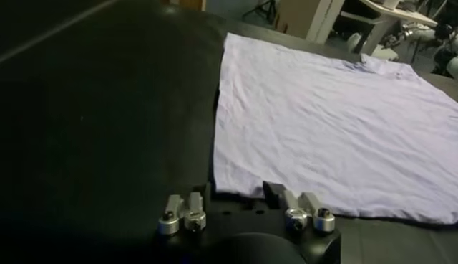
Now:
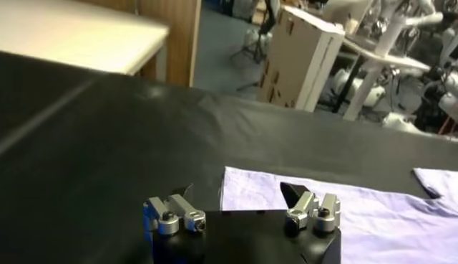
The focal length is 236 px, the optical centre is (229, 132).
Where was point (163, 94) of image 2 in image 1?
[177, 12]
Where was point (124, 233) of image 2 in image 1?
[148, 77]
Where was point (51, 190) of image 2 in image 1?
[98, 52]
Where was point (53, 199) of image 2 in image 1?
[100, 56]
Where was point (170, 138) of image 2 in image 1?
[181, 37]
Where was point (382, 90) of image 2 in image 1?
[395, 55]
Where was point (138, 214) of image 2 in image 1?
[158, 71]
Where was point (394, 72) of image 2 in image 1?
[407, 33]
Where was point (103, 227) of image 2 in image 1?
[135, 73]
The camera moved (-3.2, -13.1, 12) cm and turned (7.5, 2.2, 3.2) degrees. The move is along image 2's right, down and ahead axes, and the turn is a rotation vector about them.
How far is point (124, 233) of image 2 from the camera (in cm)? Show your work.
Match in image 1: (148, 77)
Lens distortion: small
Without the rotation = (148, 77) rotated by (-7.5, -2.2, -3.2) degrees = (137, 113)
Shift in y = 113 - 233 = -120 px
Pixels from centre = 113 - 132 = -19 px
Depth = (focal length × move down - pixels from centre × move ahead) / shift = (236 × (-13.1) - (-19) × 12) / (-120) = (-3091.6 - (-228)) / (-120) = -2863.6 / (-120) = 23.9 cm
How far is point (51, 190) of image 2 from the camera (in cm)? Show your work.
Match in image 1: (98, 52)
Lens distortion: small
Without the rotation = (98, 52) rotated by (-7.5, -2.2, -3.2) degrees = (87, 91)
Shift in y = 91 - 190 = -99 px
Pixels from centre = 91 - 132 = -41 px
Depth = (focal length × move down - pixels from centre × move ahead) / shift = (236 × (-13.1) - (-41) × 12) / (-99) = (-3091.6 - (-492)) / (-99) = -2599.6 / (-99) = 26.3 cm
